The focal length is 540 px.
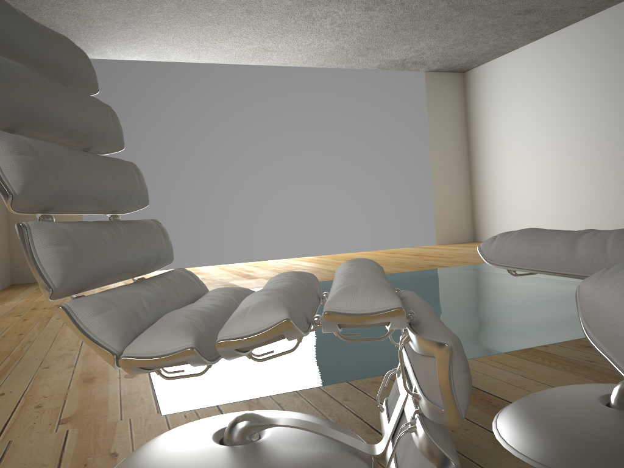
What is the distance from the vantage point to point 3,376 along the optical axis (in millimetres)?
1943

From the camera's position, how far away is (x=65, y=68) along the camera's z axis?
4.02 feet

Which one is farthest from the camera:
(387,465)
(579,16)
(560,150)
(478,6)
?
(560,150)

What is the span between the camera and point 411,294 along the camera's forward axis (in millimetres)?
1283

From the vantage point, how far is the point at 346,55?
6.59 m

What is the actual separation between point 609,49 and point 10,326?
19.3 ft

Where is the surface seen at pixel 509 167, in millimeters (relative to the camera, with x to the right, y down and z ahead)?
(2582, -662, 7074)

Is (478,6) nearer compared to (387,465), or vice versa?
(387,465)

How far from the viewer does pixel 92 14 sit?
486cm

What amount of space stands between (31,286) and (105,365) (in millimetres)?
3962

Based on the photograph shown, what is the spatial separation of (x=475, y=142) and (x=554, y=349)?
625cm

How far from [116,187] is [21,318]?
2.62 meters

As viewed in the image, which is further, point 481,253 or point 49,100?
point 481,253

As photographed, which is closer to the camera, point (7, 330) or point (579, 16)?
point (7, 330)

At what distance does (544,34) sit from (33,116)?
6493mm

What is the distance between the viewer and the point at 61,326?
2.90 meters

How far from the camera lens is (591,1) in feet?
17.5

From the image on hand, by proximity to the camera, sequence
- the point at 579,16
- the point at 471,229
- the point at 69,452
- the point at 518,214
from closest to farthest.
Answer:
1. the point at 69,452
2. the point at 579,16
3. the point at 518,214
4. the point at 471,229

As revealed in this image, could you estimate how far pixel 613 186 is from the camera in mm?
5635

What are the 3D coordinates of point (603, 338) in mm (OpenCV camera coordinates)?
(271, 112, 502)

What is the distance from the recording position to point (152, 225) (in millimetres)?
1251

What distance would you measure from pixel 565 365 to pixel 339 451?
925mm

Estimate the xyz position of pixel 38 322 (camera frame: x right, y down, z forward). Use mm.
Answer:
(-1580, 601, 3116)
